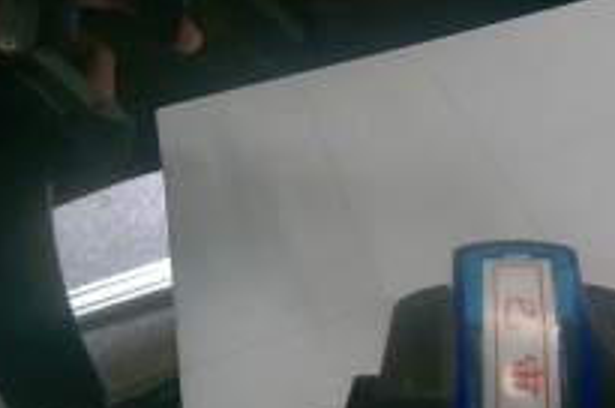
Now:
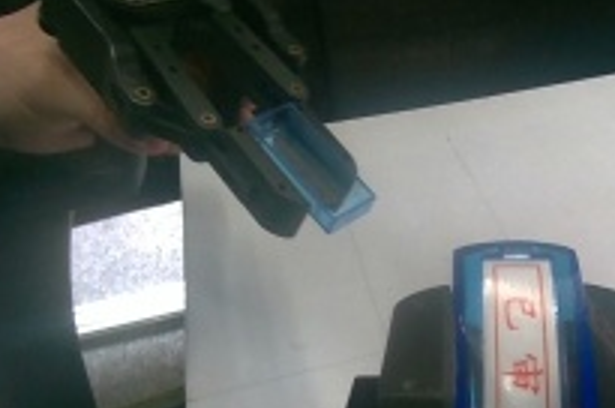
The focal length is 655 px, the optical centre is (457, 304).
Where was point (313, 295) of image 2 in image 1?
[303, 251]
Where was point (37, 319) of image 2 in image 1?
[26, 298]
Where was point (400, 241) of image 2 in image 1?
[390, 188]
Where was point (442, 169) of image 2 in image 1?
[430, 109]
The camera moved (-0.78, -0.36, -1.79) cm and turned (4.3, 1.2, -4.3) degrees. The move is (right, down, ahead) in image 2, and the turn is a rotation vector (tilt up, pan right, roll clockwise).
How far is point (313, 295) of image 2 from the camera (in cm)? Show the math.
In image 1: (303, 251)
Lens distortion: small
With the camera's turn undone = (303, 251) rotated by (-4.3, -1.2, 4.3) degrees = (292, 288)
Parallax in x = 292 - 313 = -21 px
Pixels from centre = 292 - 457 = -165 px
Depth = (focal length * move right - pixels from centre * move ahead) / parallax = (655 * (-0.78) - (-165) * (-1.79)) / (-21) = (-510.9 - 295.35) / (-21) = -806.25 / (-21) = 38.4 cm
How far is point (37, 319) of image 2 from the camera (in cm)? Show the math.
In image 1: (26, 298)
Lens distortion: small
With the camera's turn undone = (26, 298) rotated by (-4.3, -1.2, 4.3) degrees = (6, 314)
Parallax in x = 6 - 37 = -31 px
Pixels from centre = 6 - 457 = -451 px
Depth = (focal length * move right - pixels from centre * move ahead) / parallax = (655 * (-0.78) - (-451) * (-1.79)) / (-31) = (-510.9 - 807.29) / (-31) = -1318.19 / (-31) = 42.5 cm
